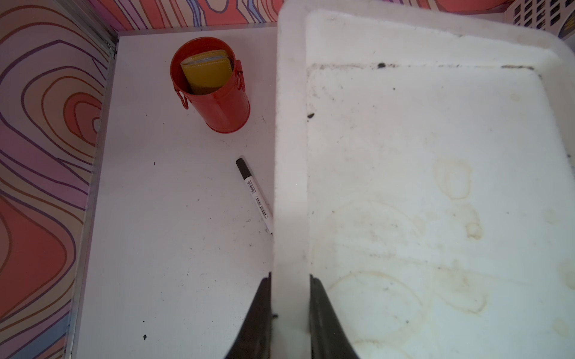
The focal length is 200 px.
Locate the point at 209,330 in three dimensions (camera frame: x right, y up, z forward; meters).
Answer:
(-0.119, -0.222, 0.310)

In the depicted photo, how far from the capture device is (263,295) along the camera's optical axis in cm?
7.5

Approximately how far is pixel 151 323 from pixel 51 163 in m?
0.309

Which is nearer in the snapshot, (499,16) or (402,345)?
(402,345)

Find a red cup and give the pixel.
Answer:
(211, 89)

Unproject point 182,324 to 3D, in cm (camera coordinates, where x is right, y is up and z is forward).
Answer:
(-16.2, -21.5, 31.2)

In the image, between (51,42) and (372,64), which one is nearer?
(372,64)

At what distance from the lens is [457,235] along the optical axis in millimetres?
116

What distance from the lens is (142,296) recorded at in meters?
0.322

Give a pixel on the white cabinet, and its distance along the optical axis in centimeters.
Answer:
(405, 155), 12.4 centimeters

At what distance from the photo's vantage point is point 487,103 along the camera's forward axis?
0.436 feet

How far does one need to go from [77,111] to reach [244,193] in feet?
1.210

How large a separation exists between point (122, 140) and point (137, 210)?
135 millimetres

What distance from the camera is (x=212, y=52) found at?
0.304 m

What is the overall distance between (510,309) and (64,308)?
57.8cm

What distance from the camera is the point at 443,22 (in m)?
0.121

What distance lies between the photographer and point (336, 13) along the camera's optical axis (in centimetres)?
11.3

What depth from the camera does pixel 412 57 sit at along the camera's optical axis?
133 millimetres

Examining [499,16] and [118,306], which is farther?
[499,16]
